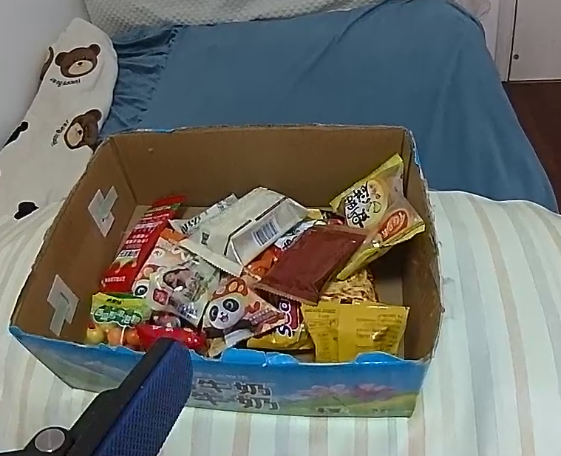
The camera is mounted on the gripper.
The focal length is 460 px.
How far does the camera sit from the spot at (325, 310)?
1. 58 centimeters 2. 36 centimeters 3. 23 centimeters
2
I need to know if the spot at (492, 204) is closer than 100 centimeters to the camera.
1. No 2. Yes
2
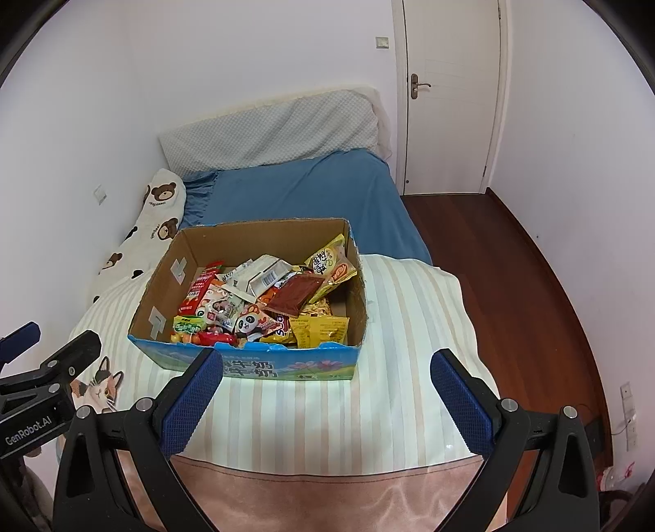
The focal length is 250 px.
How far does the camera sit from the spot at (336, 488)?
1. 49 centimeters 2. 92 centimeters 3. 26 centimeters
3
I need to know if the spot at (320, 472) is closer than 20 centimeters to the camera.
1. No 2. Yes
1
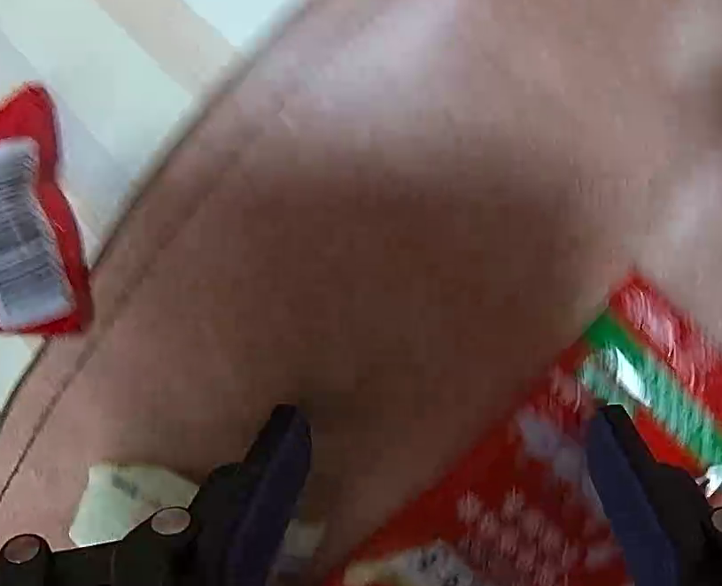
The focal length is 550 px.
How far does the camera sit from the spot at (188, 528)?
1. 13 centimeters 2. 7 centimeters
2
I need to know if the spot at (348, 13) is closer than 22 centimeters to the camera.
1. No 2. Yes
2
